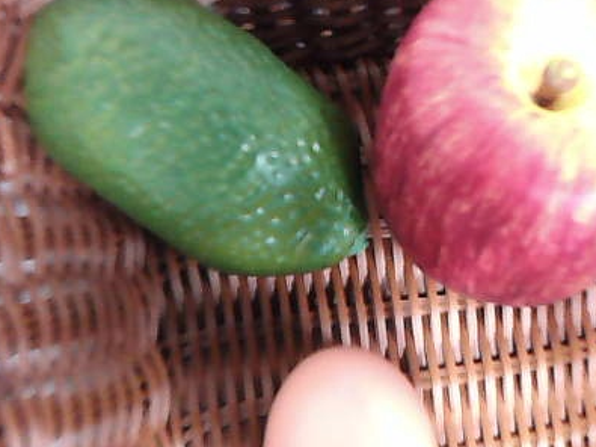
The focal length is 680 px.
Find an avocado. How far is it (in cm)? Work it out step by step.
Position in the image: (159, 101)
Endpoints: (135, 220), (262, 45)
Size in pixels = √((262 - 135)² + (220 - 45)²) = 216 px
Actual size ≈ 4.7 cm
Distance from the camera = focal length × actual size / size in pixels = 680 × 4.7 / 216 = 14.8 cm
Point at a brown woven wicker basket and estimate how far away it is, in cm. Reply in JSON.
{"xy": [94, 361], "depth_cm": 16.9}
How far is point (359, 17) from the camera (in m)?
0.177
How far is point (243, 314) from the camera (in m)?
0.195
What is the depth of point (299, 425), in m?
0.160
